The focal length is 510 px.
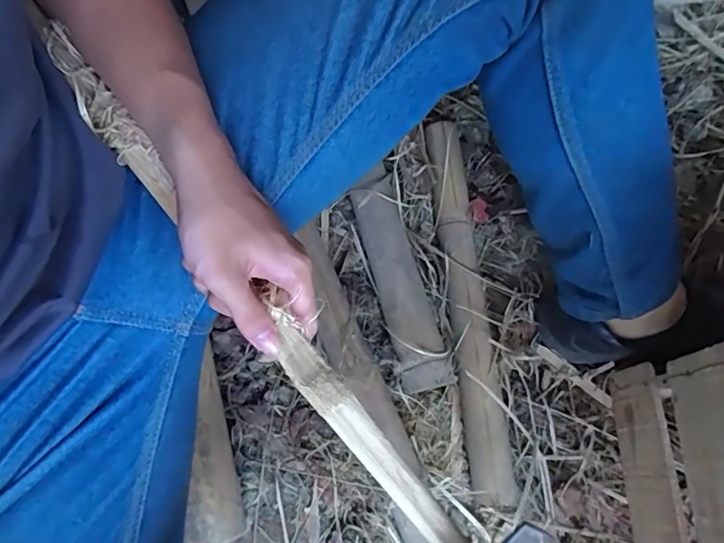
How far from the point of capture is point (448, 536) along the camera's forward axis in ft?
1.038

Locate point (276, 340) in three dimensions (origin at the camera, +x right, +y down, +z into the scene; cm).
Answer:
(-5.6, 4.5, 33.4)

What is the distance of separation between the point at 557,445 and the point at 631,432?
76 mm

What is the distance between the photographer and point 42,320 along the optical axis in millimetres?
317

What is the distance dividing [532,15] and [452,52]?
0.191 ft

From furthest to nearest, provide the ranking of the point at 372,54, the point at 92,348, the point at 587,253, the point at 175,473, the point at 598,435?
the point at 598,435, the point at 587,253, the point at 175,473, the point at 92,348, the point at 372,54

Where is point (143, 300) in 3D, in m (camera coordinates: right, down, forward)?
(-0.161, 0.021, 0.378)

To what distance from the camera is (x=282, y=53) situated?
339mm

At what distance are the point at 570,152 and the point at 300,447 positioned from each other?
40.0cm

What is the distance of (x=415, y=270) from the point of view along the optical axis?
59.6cm

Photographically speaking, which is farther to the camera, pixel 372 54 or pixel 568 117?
pixel 568 117

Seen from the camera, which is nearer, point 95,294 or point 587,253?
point 95,294

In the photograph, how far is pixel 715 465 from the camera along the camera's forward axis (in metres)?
0.399

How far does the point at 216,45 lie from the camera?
357 millimetres

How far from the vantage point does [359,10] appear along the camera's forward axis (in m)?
0.315

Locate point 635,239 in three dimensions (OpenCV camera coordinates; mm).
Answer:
(254, -30, 475)

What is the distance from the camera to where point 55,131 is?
12.46 inches

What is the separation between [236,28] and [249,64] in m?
0.028

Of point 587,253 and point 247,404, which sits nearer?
point 587,253

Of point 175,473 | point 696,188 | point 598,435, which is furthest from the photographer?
point 696,188

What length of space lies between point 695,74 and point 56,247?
80.7 centimetres

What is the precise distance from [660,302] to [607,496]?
21.6 centimetres

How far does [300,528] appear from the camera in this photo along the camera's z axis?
539mm
